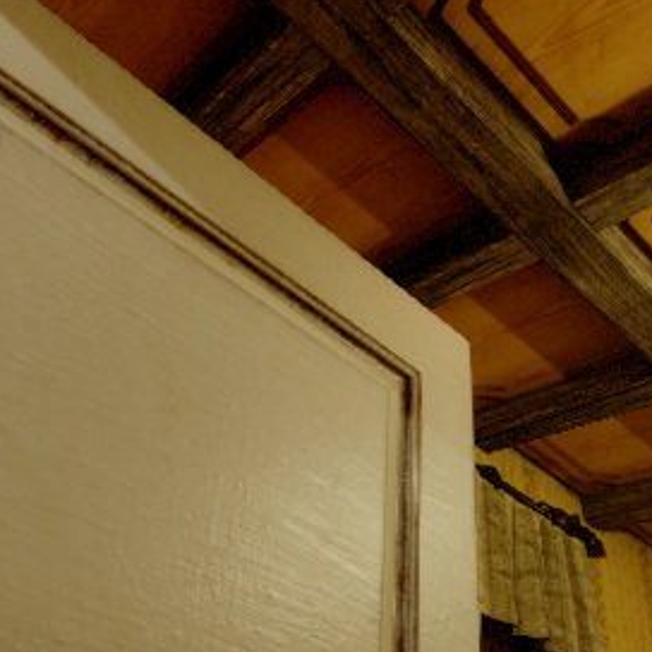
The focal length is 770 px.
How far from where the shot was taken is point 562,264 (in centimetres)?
229

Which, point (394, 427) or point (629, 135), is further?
point (629, 135)

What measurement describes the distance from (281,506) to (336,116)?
1.36 meters

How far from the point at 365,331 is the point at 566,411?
185 cm

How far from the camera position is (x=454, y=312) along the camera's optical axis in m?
2.67

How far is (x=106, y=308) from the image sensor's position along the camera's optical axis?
0.85m

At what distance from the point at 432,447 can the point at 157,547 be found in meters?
0.58

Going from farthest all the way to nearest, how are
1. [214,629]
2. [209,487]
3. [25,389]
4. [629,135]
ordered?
[629,135] > [209,487] > [214,629] > [25,389]

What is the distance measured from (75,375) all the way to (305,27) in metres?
1.20

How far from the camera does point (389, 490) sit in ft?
3.70

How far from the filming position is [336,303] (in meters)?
1.20

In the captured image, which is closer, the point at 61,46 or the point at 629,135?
the point at 61,46

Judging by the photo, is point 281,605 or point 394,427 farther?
point 394,427

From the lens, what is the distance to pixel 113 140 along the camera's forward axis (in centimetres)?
96

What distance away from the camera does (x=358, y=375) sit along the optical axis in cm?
117

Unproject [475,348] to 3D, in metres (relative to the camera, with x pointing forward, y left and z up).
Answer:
(2.82, -0.49, -0.09)

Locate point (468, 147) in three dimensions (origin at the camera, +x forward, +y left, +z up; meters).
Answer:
(1.98, -0.32, 0.42)

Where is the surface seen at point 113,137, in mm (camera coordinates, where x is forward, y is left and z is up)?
(965, 275, 237)

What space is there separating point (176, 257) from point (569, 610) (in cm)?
237

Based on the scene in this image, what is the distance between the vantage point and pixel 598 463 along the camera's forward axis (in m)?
3.40

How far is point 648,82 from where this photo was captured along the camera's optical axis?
6.51 feet

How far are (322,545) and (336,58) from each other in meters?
1.20

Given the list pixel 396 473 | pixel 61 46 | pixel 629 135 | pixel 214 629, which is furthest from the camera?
pixel 629 135
